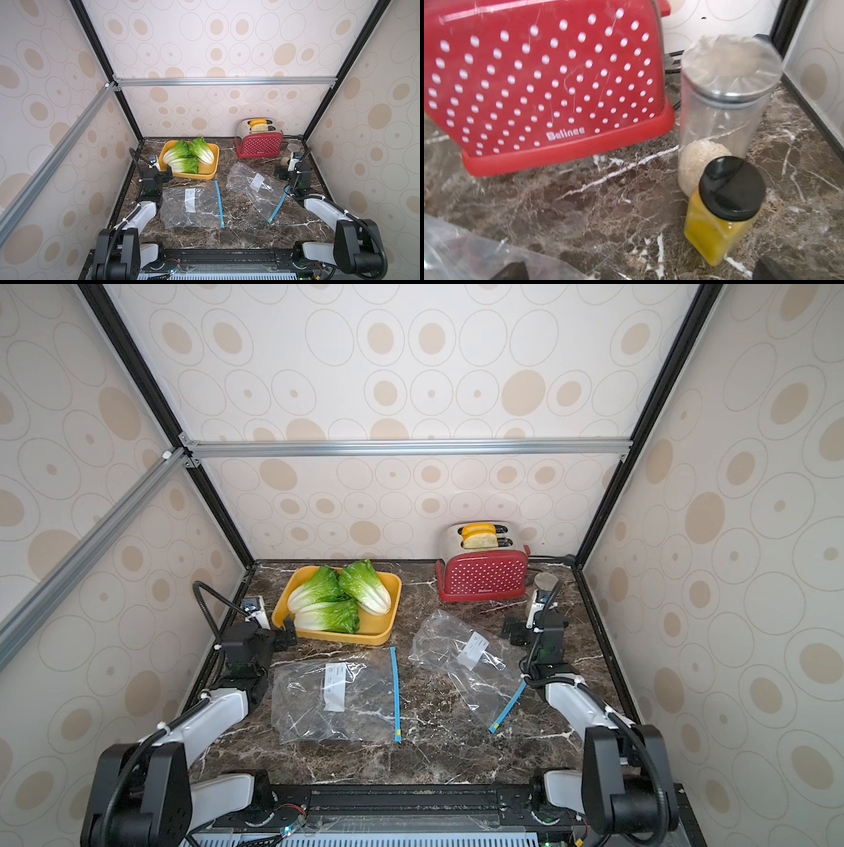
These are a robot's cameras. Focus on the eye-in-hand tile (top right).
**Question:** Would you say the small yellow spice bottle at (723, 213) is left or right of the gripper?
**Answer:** Right.

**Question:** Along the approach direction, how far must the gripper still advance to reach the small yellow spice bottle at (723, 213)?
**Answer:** 2.3 inches.

